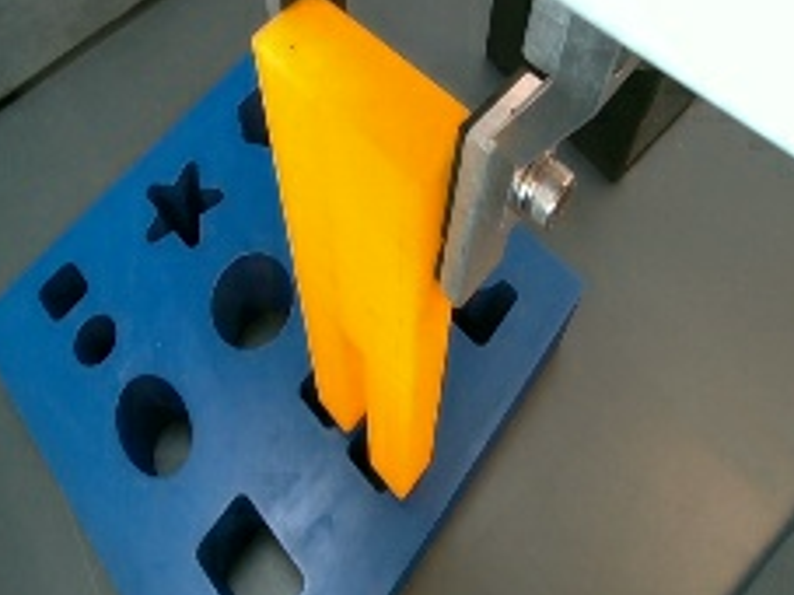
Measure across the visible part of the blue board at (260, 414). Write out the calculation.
Real size: about 23.7 cm
Edge pixels: (35, 264), (434, 530)
Size in pixels = sqrt((434 - 35)^2 + (530 - 264)^2) = 480 px
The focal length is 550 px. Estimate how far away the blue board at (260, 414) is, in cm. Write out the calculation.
Distance = focal length * real size / size in pixels = 550 * 23.7 / 480 = 27.2 cm
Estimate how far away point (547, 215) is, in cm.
10.7
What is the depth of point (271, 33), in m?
0.133
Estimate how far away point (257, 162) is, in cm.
31.7
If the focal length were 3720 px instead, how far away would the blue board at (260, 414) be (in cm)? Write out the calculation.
Distance = focal length * real size / size in pixels = 3720 * 23.7 / 480 = 183.7 cm
